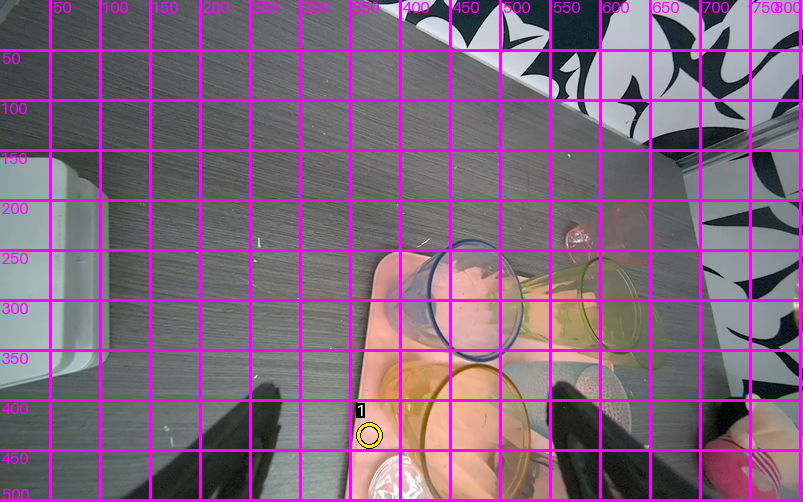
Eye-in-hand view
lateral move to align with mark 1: left 1.6 inches
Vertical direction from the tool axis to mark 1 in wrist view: down
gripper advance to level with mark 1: 4.3 inches
